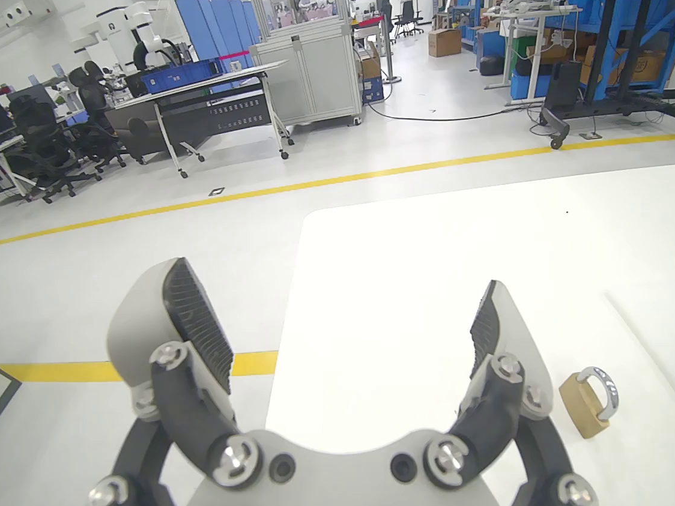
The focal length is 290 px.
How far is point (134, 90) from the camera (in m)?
2.430
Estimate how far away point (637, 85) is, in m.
2.239
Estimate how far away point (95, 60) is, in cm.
288.4
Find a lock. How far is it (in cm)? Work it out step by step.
Location: (587, 404)
Opposite edges: (578, 372), (606, 428)
Size in the image = √((606 − 578)² + (428 − 372)²) = 63 px
Actual size ≈ 4.4 cm
Depth = focal length × actual size ÷ size in the image = 290 × 4.4 ÷ 63 = 20.3 cm
